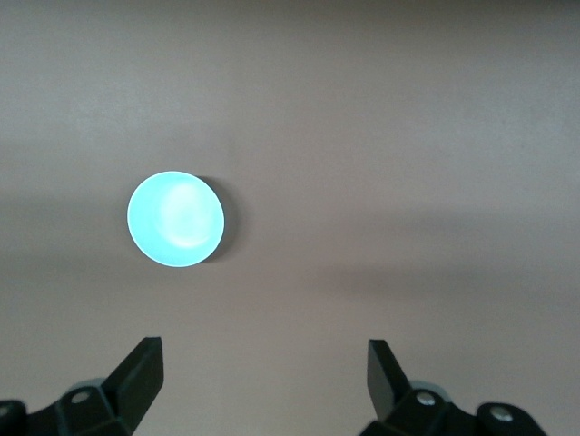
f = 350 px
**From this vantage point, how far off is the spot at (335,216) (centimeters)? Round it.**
It's 47 centimeters away.

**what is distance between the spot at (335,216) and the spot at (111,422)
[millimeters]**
It's about 403 millimeters.

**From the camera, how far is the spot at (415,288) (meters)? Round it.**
Maybe 0.49 meters.

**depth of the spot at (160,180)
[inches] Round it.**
Roughly 17 inches.

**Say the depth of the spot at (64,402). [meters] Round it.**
Looks like 0.10 meters.

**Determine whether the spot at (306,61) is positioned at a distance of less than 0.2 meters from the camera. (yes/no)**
no

